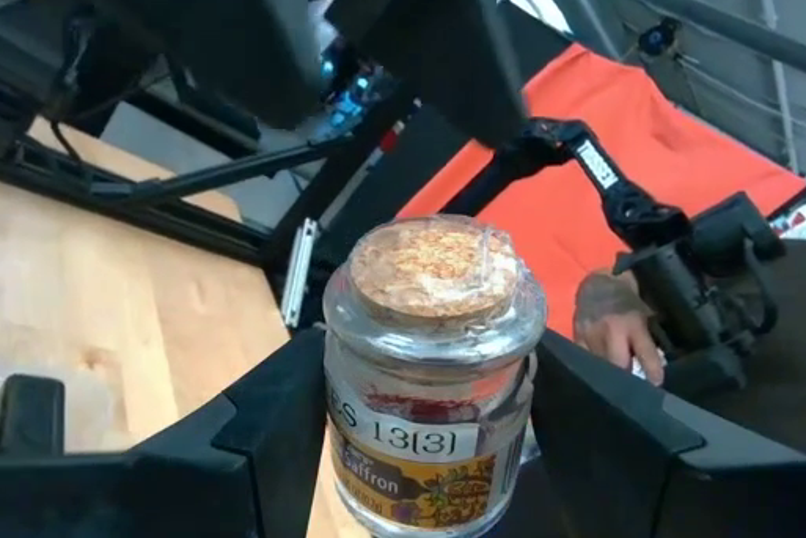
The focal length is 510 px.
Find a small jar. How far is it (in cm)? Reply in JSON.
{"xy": [435, 299], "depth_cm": 7.8}
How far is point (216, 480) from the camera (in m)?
0.05
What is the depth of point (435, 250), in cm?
8.8
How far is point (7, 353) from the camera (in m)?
0.39
